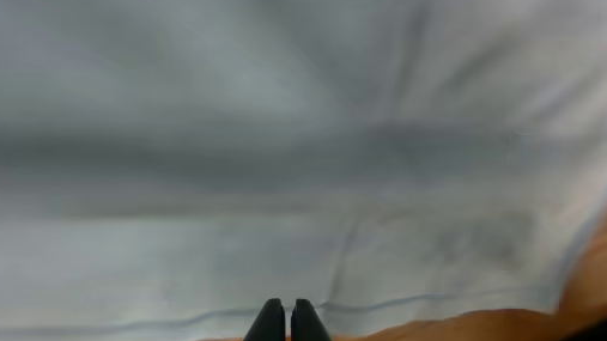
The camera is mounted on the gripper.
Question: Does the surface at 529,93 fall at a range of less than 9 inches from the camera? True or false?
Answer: True

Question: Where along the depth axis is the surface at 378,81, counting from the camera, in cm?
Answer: 12.6 centimetres from the camera.

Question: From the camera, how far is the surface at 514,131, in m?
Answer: I'd say 0.163 metres.

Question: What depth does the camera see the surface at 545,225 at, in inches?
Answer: Somewhere near 8.1 inches.

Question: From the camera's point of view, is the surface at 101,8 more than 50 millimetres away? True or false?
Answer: True

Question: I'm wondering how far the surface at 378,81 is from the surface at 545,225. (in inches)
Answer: About 5.6 inches, straight-line.

